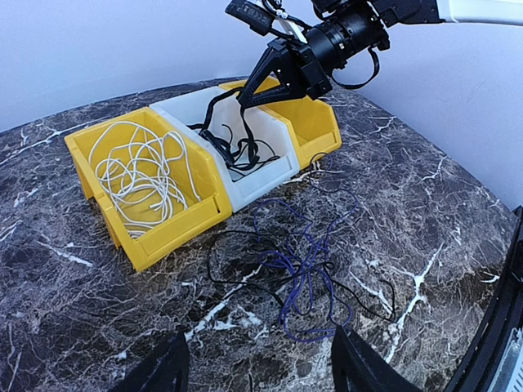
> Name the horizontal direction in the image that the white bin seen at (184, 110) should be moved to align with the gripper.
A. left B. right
B.
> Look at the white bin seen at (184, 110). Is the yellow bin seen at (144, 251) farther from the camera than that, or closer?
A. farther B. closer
B.
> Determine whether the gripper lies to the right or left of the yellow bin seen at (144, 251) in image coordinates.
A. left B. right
B.
